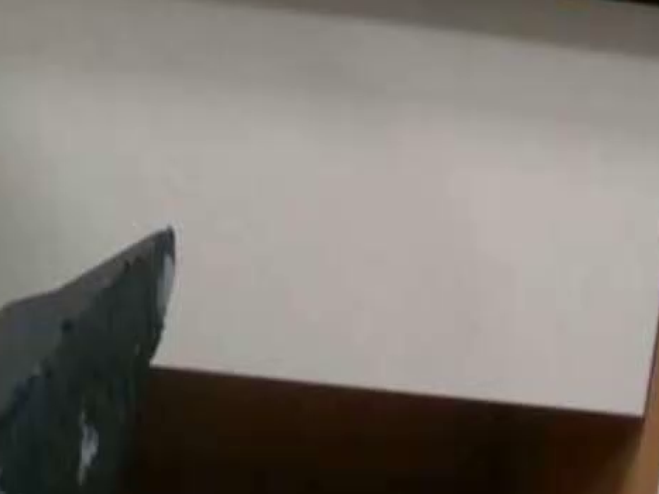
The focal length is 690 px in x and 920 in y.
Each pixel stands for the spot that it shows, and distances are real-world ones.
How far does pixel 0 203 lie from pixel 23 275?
0.084 ft

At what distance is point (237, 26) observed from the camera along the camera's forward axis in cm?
28.9

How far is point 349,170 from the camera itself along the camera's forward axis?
0.985ft

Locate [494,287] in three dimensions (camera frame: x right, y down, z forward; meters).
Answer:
(0.075, 0.014, 0.306)

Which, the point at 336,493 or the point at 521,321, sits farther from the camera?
the point at 336,493

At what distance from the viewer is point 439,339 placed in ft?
1.03

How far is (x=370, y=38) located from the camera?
0.29 m

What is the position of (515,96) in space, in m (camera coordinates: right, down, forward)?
(0.079, -0.048, 0.288)

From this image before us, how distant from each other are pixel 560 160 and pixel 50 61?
0.720ft

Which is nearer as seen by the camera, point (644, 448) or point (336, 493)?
point (644, 448)

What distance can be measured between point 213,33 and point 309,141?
5.2 centimetres

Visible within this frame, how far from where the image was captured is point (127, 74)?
298 millimetres

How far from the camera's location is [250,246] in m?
0.31

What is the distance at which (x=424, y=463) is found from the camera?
0.67m

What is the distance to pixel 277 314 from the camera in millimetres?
316

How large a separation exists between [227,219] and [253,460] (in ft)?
1.33

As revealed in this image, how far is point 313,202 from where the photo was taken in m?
0.30

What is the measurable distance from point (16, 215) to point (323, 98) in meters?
0.14

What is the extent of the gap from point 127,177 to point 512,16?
0.17m

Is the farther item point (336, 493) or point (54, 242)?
point (336, 493)

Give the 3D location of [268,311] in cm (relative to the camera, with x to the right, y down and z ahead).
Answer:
(-2.7, 2.2, 31.6)
